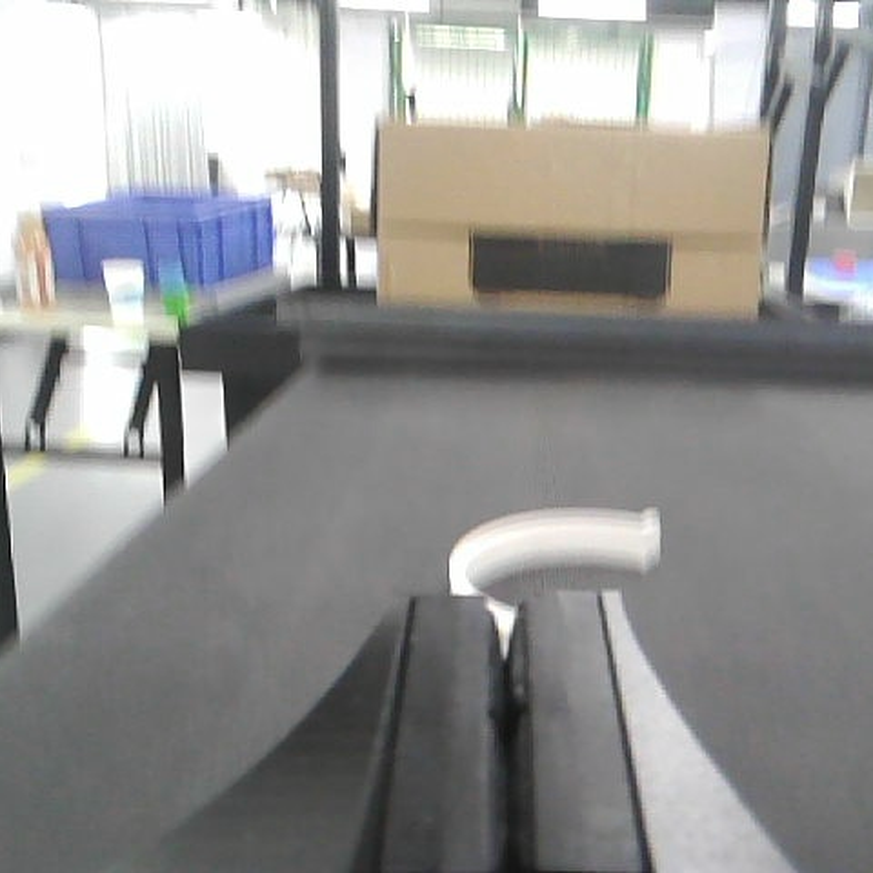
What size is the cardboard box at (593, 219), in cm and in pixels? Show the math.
Real size ≈ 46.5 cm
Edge pixels: (379, 213), (763, 225)
Size in the image = sqrt((763 - 379)^2 + (225 - 213)^2) = 384 px
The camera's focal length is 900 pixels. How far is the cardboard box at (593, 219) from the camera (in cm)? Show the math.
Distance = focal length * real size / size in the image = 900 * 46.5 / 384 = 109.0 cm
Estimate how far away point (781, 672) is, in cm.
45.5
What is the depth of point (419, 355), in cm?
110.3
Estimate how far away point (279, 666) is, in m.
0.450
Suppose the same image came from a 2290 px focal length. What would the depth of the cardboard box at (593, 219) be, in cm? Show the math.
Distance = focal length * real size / size in the image = 2290 * 46.5 / 384 = 277.3 cm
